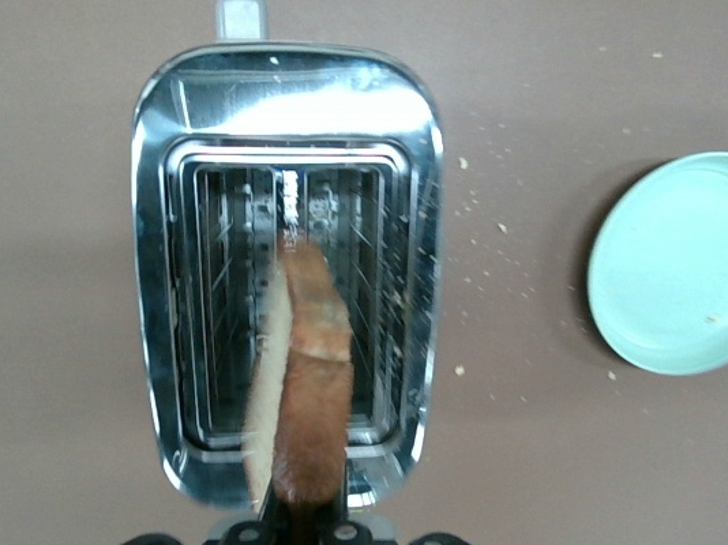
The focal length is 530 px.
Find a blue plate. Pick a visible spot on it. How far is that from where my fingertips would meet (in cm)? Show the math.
Where the fingertips would meet: pixel (309, 491), depth ~ 16.4 cm
Blue plate: pixel (682, 262), depth ~ 47.2 cm
Ahead = object depth - fingertip depth = 47.2 - 16.4 = 30.8 cm
Right of the fingertips ~ 31.6 cm
Down from the fingertips ~ -8.9 cm
Straight-line distance = sqrt(ahead**2 + right**2 + down**2) = sqrt(30.8**2 + 31.6**2 + (-8.9)**2) = 45.0 cm
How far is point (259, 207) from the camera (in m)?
0.269
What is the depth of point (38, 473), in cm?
46.8
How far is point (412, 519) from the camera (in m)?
0.521
